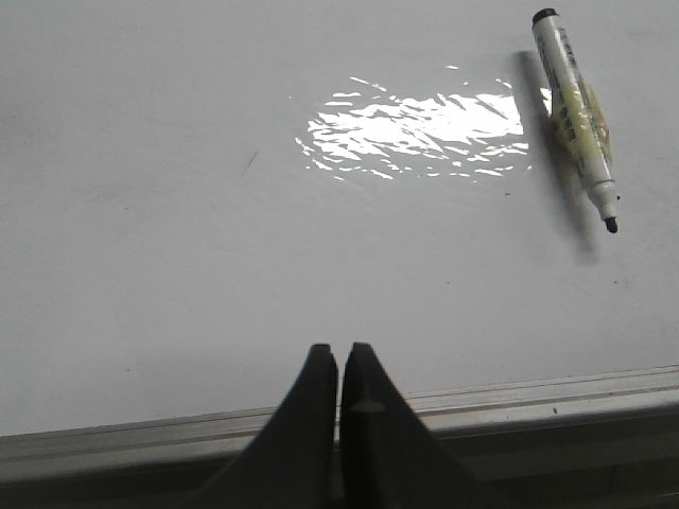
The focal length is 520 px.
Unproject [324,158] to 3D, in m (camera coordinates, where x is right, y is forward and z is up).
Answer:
(-0.009, 0.296, 0.043)

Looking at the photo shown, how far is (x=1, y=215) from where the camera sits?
0.263 metres

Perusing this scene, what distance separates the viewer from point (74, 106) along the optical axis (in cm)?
28.5

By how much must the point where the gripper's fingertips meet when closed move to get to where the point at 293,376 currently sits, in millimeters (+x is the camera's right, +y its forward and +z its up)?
(-23, 141, -37)

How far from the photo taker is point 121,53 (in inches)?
11.76

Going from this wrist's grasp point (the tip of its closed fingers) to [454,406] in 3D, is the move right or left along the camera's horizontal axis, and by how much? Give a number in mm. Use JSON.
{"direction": "right", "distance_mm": 54}

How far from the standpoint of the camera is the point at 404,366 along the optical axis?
265 millimetres

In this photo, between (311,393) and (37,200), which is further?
(37,200)

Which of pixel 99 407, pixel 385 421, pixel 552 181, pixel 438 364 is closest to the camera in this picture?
pixel 385 421

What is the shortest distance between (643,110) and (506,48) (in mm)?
89

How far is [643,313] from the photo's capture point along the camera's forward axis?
276 millimetres

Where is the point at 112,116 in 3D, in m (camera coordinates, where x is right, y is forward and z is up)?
(-0.123, 0.286, 0.064)

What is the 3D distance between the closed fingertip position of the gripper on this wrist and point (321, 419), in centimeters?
3.5

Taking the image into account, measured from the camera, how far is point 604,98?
1.039 feet

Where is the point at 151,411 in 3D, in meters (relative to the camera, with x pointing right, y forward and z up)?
(-0.087, 0.241, -0.082)

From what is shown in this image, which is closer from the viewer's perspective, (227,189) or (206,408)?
(206,408)

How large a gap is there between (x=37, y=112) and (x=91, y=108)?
0.027 m

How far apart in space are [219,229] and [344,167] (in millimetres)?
78

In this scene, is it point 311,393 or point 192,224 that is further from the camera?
point 192,224

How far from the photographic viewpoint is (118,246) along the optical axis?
263 millimetres

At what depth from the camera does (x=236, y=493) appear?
0.205 feet

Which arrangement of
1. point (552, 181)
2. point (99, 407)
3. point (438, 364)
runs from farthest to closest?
point (552, 181), point (438, 364), point (99, 407)

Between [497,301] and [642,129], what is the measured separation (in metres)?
0.140

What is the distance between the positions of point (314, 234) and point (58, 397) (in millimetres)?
142

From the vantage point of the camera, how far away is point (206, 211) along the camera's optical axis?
0.275m

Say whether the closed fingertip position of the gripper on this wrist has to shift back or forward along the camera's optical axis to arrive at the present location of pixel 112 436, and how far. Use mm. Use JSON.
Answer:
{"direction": "forward", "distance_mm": 104}

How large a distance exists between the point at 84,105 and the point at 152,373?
5.86 inches
